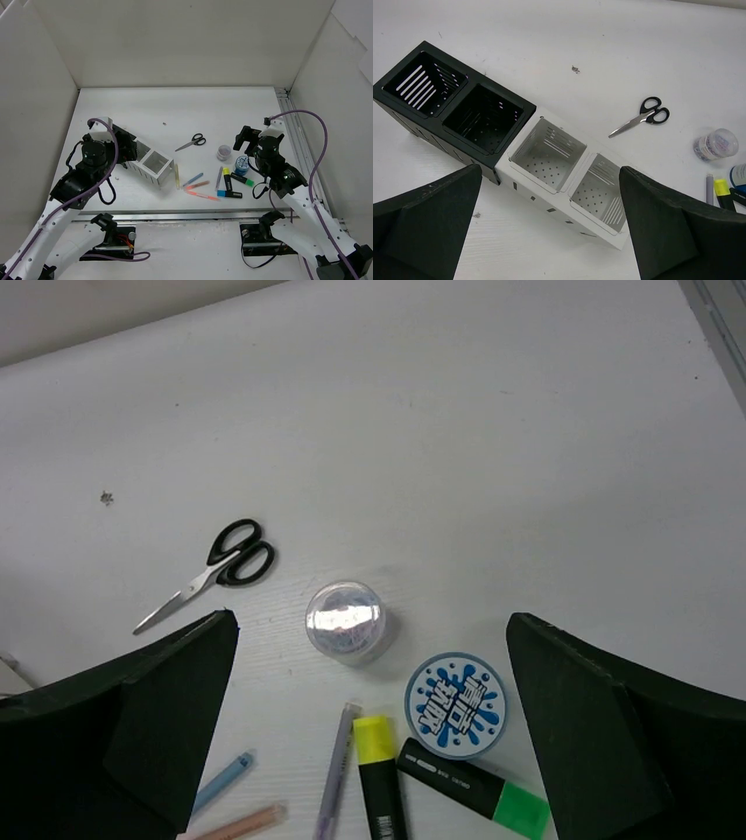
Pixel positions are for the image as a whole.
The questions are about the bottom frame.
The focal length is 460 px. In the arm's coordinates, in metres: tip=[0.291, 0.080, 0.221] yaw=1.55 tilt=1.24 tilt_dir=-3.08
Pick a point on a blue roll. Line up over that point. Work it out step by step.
Blue roll: at (455, 705)
Spot straight below the gripper: (430, 680)
Gap right in the picture ≈ 0.013 m
Gap up in the picture ≈ -0.016 m
Picture right, in the arm's axes = (cos(yaw), sin(yaw)) = (cos(1.55), sin(1.55)) = (0.021, 1.000)
Picture up, in the arm's axes = (-sin(yaw), cos(yaw)) = (-1.000, 0.021)
Move = gap right × picture right + gap up × picture up = 0.013 × (0.021, 1.000) + (-0.016) × (-1.000, 0.021) = (0.016, 0.013) m
Target = tip + move = (0.291, 0.080) + (0.016, 0.013) = (0.307, 0.093) m
Distance to move = √(0.016² + 0.013²) = 0.021 m
Lined up before the move (within 0.02 m)? 0.021 ≥ 0.02, so no
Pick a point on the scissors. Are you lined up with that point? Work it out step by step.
Scissors: at (221, 566)
Spot straight below the gripper: (430, 680)
Gap right in the picture ≈ -0.199 m
Gap up in the picture ≈ 0.118 m
Picture right, in the arm's axes = (cos(yaw), sin(yaw)) = (cos(1.55), sin(1.55)) = (0.021, 1.000)
Picture up, in the arm's axes = (-sin(yaw), cos(yaw)) = (-1.000, 0.021)
Move = gap right × picture right + gap up × picture up = -0.199 × (0.021, 1.000) + 0.118 × (-1.000, 0.021) = (-0.122, -0.197) m
Target = tip + move = (0.291, 0.080) + (-0.122, -0.197) = (0.169, -0.117) m
Distance to move = √((-0.122)² + (-0.197)²) = 0.232 m
Lined up (within 0.02 m)? 0.232 ≥ 0.02, so no
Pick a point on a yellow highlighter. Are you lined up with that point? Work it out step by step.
Yellow highlighter: at (379, 776)
Spot straight below the gripper: (430, 680)
Gap right in the picture ≈ -0.047 m
Gap up in the picture ≈ -0.059 m
Picture right, in the arm's axes = (cos(yaw), sin(yaw)) = (cos(1.55), sin(1.55)) = (0.021, 1.000)
Picture up, in the arm's axes = (-sin(yaw), cos(yaw)) = (-1.000, 0.021)
Move = gap right × picture right + gap up × picture up = -0.047 × (0.021, 1.000) + (-0.059) × (-1.000, 0.021) = (0.058, -0.048) m
Target = tip + move = (0.291, 0.080) + (0.058, -0.048) = (0.349, 0.032) m
Distance to move = √(0.058² + (-0.048)²) = 0.075 m
Lined up (within 0.02 m)? 0.075 ≥ 0.02, so no
